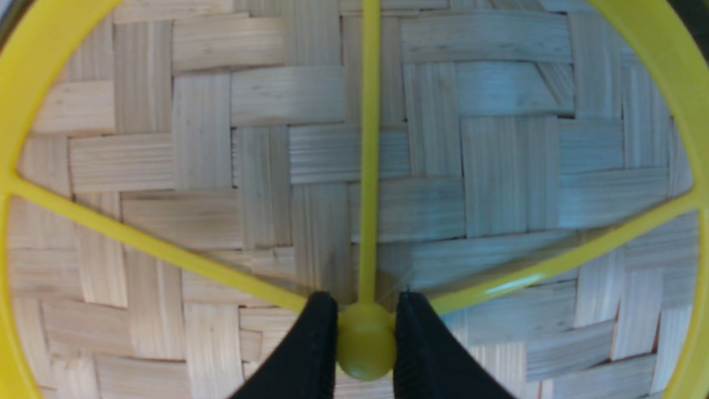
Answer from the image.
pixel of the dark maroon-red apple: not found
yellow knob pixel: x=365, y=342
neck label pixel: not in this picture
